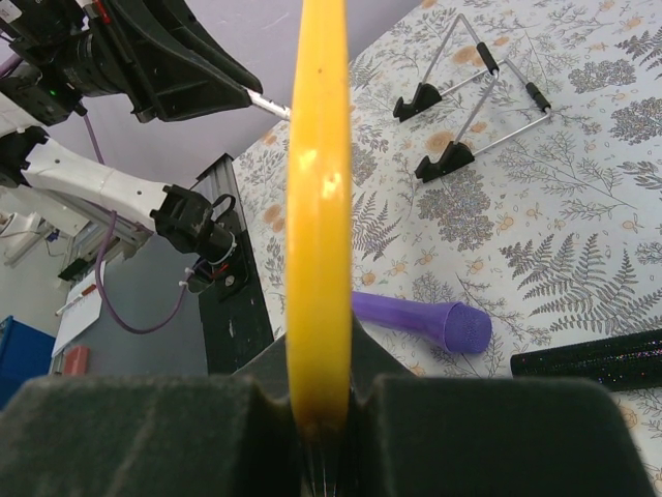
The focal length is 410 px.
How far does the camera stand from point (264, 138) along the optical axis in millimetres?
879

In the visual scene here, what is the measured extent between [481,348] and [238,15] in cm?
73.0

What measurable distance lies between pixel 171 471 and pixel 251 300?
604mm

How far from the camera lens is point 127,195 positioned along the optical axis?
23.73 inches

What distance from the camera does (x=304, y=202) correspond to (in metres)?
0.061

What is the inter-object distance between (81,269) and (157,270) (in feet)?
1.321

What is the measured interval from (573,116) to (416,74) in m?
0.295

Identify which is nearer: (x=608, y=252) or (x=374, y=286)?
(x=608, y=252)

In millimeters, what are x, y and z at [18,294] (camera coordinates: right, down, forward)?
(-1308, 173, 1677)

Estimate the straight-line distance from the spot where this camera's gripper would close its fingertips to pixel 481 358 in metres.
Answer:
0.289

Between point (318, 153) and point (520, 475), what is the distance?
0.048 m

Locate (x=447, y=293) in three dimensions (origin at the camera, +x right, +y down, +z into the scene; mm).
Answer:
(126, 44, 442)

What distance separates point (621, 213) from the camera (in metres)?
0.381

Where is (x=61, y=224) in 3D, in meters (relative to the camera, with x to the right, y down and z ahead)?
(-0.757, -0.081, 1.128)

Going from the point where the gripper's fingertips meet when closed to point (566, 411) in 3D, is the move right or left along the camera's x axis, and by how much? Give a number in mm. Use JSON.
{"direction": "right", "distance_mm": 20}

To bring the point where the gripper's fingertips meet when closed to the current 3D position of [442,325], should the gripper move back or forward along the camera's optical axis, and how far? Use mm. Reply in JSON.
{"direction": "forward", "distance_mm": 226}

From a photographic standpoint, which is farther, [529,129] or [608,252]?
[529,129]

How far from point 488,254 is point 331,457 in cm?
40.3

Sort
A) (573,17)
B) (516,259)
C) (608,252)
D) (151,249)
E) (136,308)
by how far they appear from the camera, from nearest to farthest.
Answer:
(608,252) < (516,259) < (573,17) < (136,308) < (151,249)

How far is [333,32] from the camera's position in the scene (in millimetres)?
77

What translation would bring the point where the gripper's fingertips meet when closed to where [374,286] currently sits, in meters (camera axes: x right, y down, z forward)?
(0.055, 0.022, 0.353)

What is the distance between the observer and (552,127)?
475mm

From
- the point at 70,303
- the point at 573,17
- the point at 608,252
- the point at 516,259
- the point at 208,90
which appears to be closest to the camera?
the point at 208,90

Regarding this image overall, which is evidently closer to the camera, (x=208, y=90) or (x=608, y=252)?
(x=208, y=90)

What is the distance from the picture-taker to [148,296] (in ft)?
2.656

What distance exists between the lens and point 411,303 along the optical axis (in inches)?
16.54

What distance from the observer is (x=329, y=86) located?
69 mm
